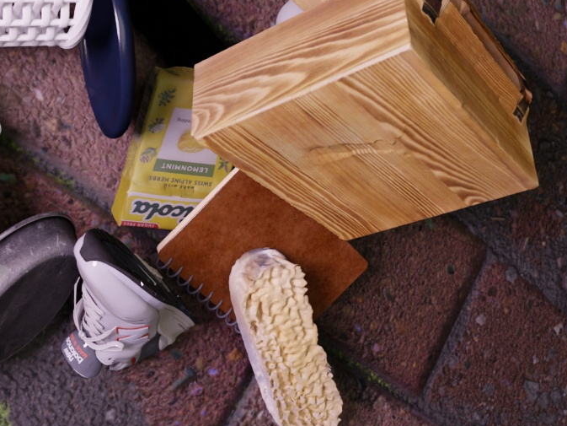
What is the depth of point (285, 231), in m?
0.88
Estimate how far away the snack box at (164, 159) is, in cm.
84.8
